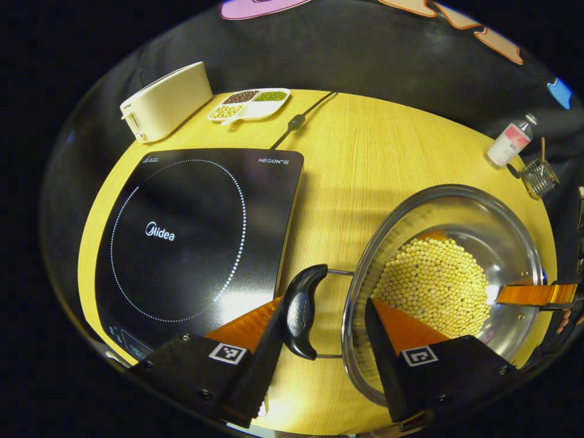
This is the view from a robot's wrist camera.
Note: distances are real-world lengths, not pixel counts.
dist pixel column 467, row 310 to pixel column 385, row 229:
163 millimeters
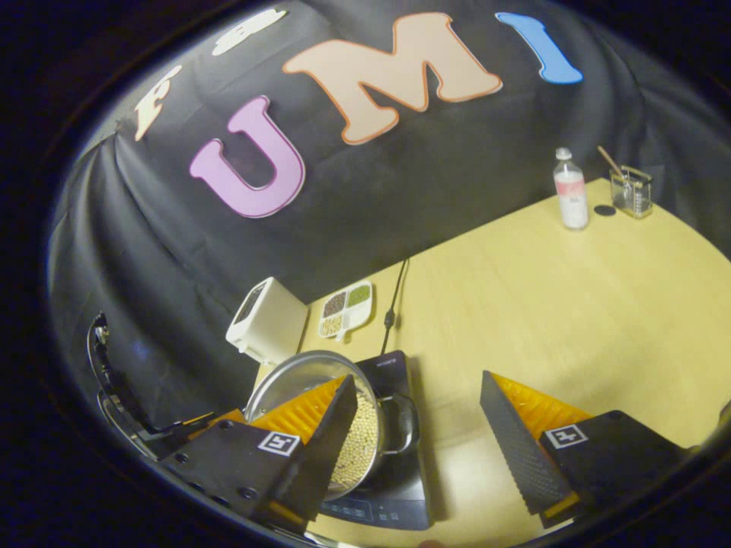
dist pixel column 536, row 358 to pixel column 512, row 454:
252 millimeters
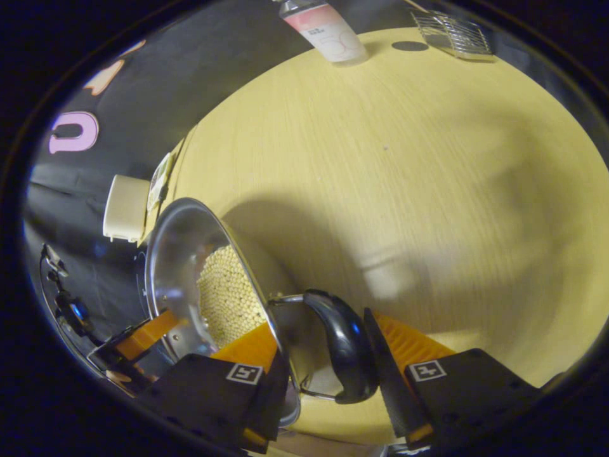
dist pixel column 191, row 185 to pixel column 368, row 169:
329 millimeters
